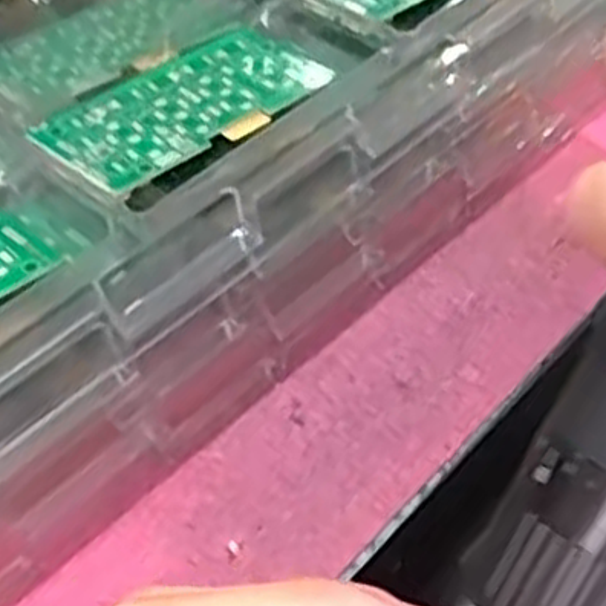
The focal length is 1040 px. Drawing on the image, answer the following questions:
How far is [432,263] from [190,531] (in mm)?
137

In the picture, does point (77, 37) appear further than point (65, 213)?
Yes

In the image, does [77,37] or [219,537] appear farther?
[77,37]

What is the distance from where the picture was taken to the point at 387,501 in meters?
0.321

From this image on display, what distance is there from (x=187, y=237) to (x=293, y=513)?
9.1cm

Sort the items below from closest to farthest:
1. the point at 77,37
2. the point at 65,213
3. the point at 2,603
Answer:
the point at 2,603 → the point at 65,213 → the point at 77,37

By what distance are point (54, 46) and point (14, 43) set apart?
0.014 metres

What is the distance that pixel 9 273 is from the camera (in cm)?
30.6

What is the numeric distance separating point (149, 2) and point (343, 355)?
169mm

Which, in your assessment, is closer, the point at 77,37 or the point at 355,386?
the point at 355,386

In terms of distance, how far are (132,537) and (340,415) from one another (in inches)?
3.04

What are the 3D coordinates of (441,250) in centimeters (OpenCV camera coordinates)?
(5.2, -2.0, 39.2)

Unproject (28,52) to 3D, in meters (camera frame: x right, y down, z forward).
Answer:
(-0.100, -0.091, 0.400)

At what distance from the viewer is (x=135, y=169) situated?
32.5 cm

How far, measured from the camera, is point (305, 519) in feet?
1.045

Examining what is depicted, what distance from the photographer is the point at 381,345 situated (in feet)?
1.192

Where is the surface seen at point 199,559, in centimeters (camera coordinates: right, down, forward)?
(-3.1, 7.6, 31.1)

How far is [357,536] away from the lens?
31.4 cm

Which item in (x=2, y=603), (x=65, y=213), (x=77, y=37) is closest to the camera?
(x=2, y=603)

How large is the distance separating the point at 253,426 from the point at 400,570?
0.083 metres

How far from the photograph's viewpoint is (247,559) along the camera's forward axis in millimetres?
311

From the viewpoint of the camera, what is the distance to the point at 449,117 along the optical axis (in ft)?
1.196

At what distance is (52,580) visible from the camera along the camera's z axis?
0.310 metres
